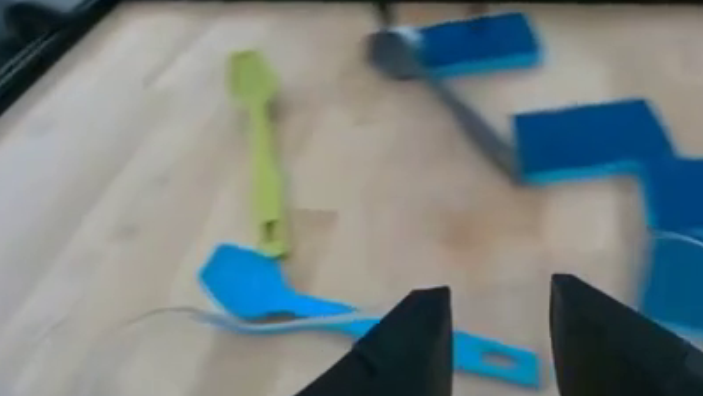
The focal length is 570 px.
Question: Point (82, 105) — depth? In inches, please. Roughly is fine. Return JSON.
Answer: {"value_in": 22}

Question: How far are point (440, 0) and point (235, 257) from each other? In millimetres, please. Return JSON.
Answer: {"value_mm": 345}

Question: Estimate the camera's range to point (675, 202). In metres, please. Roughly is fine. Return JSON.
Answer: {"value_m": 0.33}

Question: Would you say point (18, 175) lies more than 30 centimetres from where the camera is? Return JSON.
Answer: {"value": true}

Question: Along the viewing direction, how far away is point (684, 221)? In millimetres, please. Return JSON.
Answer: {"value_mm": 323}

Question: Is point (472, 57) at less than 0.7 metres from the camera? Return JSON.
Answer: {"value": true}

